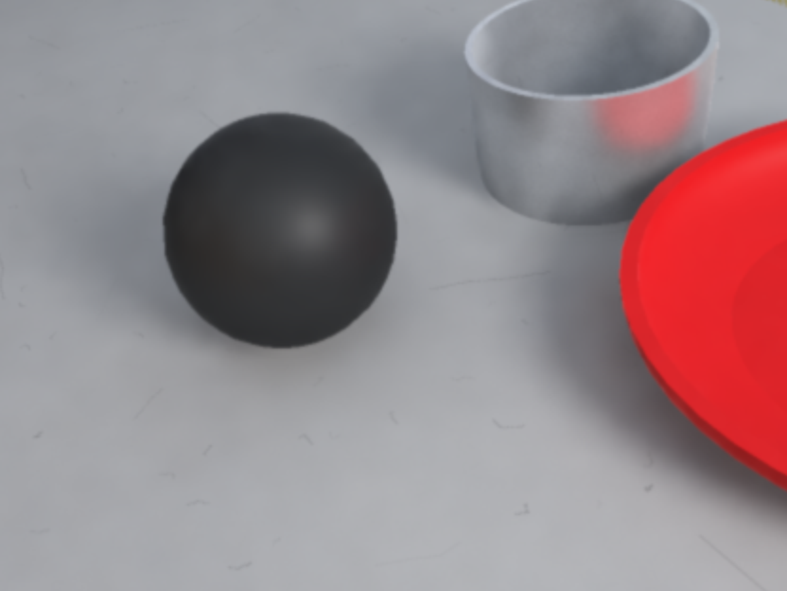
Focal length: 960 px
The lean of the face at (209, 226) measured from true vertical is 40 degrees.
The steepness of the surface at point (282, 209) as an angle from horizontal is 48 degrees.
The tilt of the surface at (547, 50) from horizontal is 88 degrees.
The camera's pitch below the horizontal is 40 degrees.
